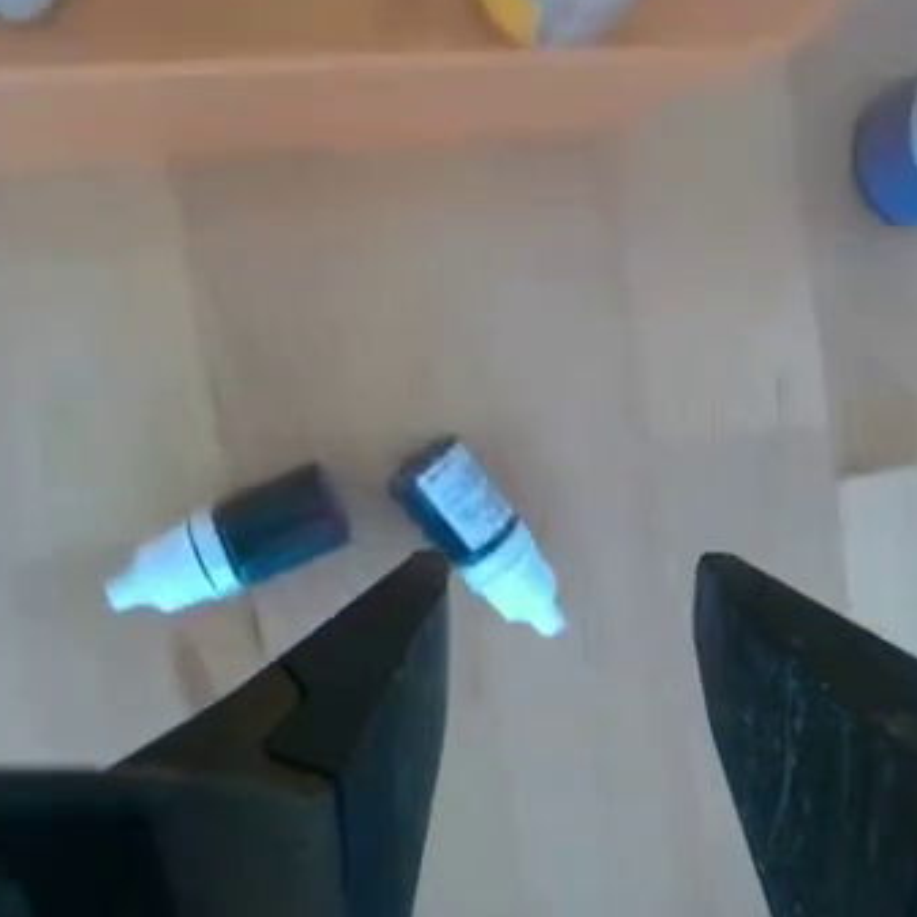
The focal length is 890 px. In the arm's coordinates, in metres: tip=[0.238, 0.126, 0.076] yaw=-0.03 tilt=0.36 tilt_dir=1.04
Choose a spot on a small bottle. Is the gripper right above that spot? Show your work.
Small bottle: at (254, 537)
Spot straight below the gripper: (477, 529)
Offset right in the picture ≈ -0.044 m
Offset up in the picture ≈ 0.000 m
Picture right, in the arm's axes = (cos(yaw), sin(yaw)) = (cos(-0.03), sin(-0.03)) = (1.000, -0.030)
Picture up, in the arm's axes = (-sin(yaw), cos(yaw)) = (0.030, 1.000)
Move = offset right × picture right + offset up × picture up = -0.044 × (1.000, -0.030) + 0.000 × (0.030, 1.000) = (-0.044, 0.001) m
Goal = tip + move = (0.238, 0.126) + (-0.044, 0.001) = (0.194, 0.127) m
Length of the move = √((-0.044)² + 0.001²) = 0.044 m
Lined up (within 0.02 m)? 0.044 ≥ 0.02, so no
